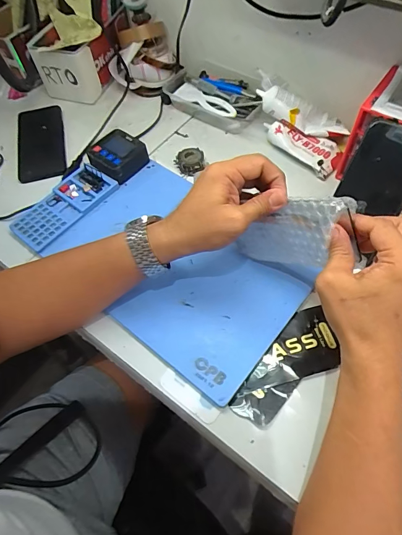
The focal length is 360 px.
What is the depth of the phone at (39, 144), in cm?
60.8
